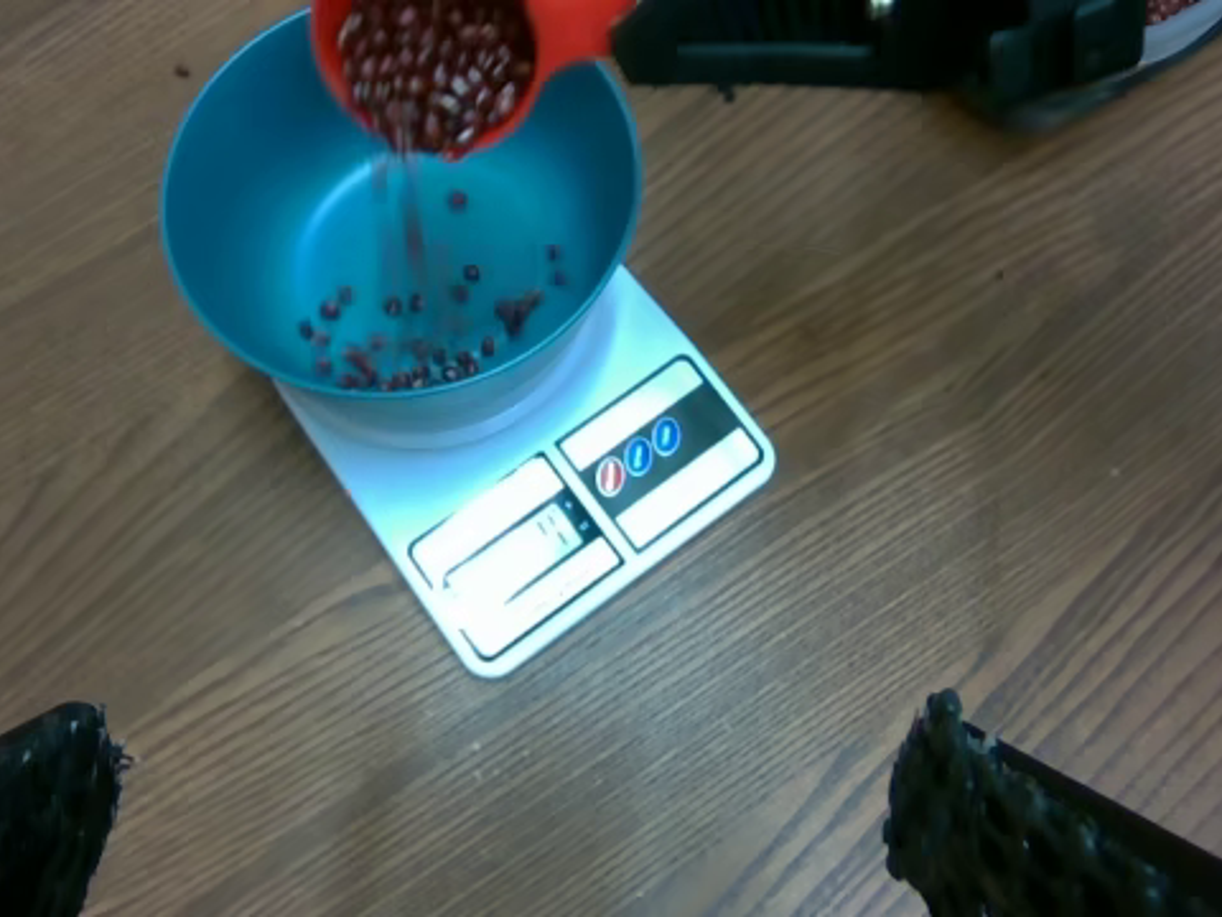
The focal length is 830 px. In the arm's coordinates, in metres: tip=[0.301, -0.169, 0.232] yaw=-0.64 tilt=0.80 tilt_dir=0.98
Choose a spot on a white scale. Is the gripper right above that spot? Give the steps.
White scale: at (533, 497)
Spot straight below the gripper: (543, 757)
Offset right in the image ≈ -0.004 m
Offset up in the image ≈ 0.097 m
Image right, in the arm's axes = (cos(yaw), sin(yaw)) = (cos(-0.64), sin(-0.64)) = (0.802, -0.597)
Image up, in the arm's axes = (-sin(yaw), cos(yaw)) = (0.597, 0.802)
Move = offset right * image right + offset up * image up = -0.004 * (0.802, -0.597) + 0.097 * (0.597, 0.802) = (0.055, 0.080) m
Target = tip + move = (0.301, -0.169) + (0.055, 0.080) = (0.356, -0.089) m
Distance to move = sqrt(0.055^2 + 0.080^2) = 0.097 m
Lined up (within 0.02 m)? 0.097 >= 0.02, so no
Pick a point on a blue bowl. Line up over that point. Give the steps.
Blue bowl: at (286, 187)
Spot straight below the gripper: (543, 757)
Offset right in the image ≈ -0.104 m
Offset up in the image ≈ 0.218 m
Image right, in the arm's axes = (cos(yaw), sin(yaw)) = (cos(-0.64), sin(-0.64)) = (0.802, -0.597)
Image up, in the arm's axes = (-sin(yaw), cos(yaw)) = (0.597, 0.802)
Move = offset right * image right + offset up * image up = -0.104 * (0.802, -0.597) + 0.218 * (0.597, 0.802) = (0.047, 0.237) m
Target = tip + move = (0.301, -0.169) + (0.047, 0.237) = (0.348, 0.068) m
Distance to move = sqrt(0.047^2 + 0.237^2) = 0.242 m
Lined up before moving (within 0.02 m)? 0.242 >= 0.02, so no
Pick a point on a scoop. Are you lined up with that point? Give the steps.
Scoop: at (568, 47)
Spot straight below the gripper: (543, 757)
Offset right in the image ≈ 0.010 m
Offset up in the image ≈ 0.174 m
Image right, in the arm's axes = (cos(yaw), sin(yaw)) = (cos(-0.64), sin(-0.64)) = (0.802, -0.597)
Image up, in the arm's axes = (-sin(yaw), cos(yaw)) = (0.597, 0.802)
Move = offset right * image right + offset up * image up = 0.010 * (0.802, -0.597) + 0.174 * (0.597, 0.802) = (0.112, 0.134) m
Target = tip + move = (0.301, -0.169) + (0.112, 0.134) = (0.413, -0.035) m
Distance to move = sqrt(0.112^2 + 0.134^2) = 0.175 m
Lined up (within 0.02 m)? 0.175 >= 0.02, so no
